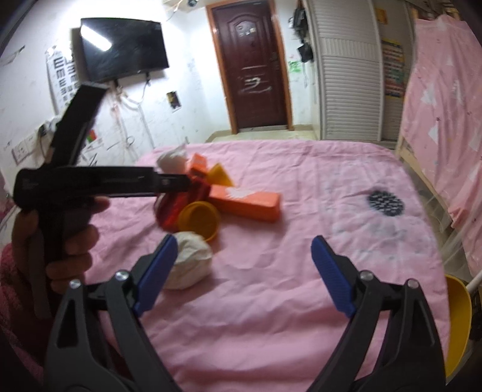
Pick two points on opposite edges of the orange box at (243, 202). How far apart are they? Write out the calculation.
True span ≈ 3.0 cm
Endpoints: (242, 216), (246, 189)
Span in the image = √((246 − 242)² + (216 − 189)²) = 27 px
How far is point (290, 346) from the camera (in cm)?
9.1
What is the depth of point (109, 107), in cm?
92.6
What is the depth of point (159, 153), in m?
0.427
